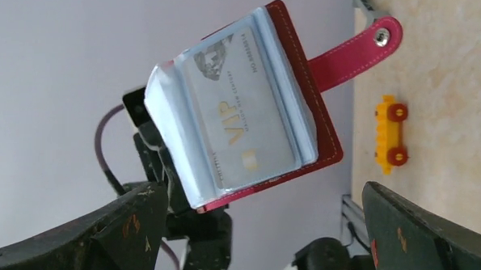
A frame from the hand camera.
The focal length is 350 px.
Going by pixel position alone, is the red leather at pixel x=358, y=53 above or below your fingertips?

In the image, the red leather at pixel x=358, y=53 is above the fingertips.

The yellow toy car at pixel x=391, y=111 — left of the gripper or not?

No.

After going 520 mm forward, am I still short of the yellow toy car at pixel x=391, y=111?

No.

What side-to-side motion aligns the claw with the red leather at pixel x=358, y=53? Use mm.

My estimate is 53 mm right.

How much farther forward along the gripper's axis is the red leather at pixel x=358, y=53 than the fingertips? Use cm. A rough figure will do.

Close to 8 cm.

